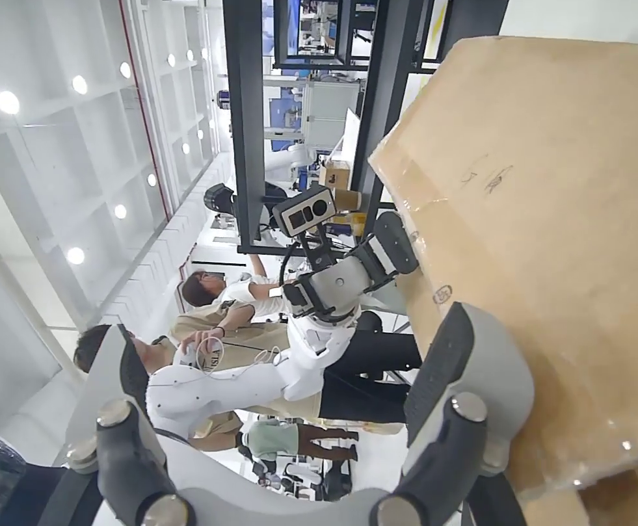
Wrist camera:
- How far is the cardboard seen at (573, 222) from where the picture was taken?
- 109 millimetres
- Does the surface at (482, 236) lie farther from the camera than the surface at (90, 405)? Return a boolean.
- true
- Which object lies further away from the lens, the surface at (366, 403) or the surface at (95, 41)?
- the surface at (95, 41)
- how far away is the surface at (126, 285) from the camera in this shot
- 3834 millimetres
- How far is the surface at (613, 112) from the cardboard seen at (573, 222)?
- 50 millimetres
